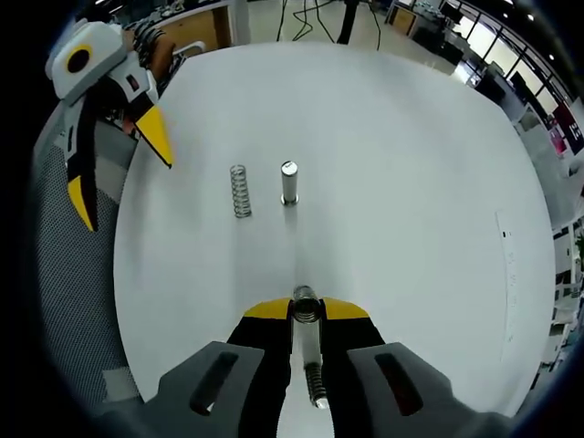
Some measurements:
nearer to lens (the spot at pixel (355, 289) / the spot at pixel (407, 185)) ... spot at pixel (355, 289)
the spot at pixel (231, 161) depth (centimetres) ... 19
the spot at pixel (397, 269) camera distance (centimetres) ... 17
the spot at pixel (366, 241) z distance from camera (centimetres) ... 17
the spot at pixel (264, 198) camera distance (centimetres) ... 18
